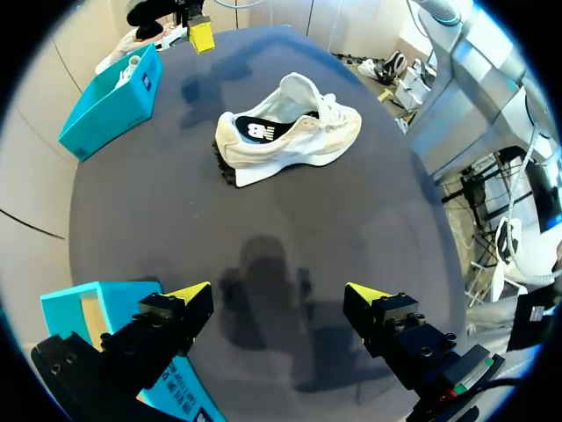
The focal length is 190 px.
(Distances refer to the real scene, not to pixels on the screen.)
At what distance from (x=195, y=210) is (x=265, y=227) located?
0.124 metres

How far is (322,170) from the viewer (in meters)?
0.332

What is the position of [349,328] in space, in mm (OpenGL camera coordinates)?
(117, -189, -254)

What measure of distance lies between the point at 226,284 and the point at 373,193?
0.309m

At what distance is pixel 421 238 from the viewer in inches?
12.06

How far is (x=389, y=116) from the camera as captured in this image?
1.328ft

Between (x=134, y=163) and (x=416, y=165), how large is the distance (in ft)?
2.211

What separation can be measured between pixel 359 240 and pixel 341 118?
0.701 feet

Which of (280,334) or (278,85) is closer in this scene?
(280,334)

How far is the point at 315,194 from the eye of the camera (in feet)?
1.039

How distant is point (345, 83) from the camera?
43.2 cm

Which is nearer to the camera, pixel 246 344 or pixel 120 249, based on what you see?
pixel 246 344

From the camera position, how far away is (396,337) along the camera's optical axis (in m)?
0.051

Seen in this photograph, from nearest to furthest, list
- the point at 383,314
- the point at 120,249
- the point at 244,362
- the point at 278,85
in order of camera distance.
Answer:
the point at 383,314 → the point at 244,362 → the point at 120,249 → the point at 278,85

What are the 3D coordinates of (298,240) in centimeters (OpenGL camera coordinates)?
(3.0, -4.0, -29.2)

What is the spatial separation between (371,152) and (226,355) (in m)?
0.482

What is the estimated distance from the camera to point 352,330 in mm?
253

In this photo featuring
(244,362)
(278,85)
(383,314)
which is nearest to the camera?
(383,314)

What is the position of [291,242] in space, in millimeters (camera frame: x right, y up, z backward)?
(20, -42, -291)

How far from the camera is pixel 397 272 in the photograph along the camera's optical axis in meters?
0.284

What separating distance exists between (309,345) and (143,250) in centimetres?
33.0

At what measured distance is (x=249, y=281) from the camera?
26.9 centimetres

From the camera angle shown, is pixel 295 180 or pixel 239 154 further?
pixel 295 180
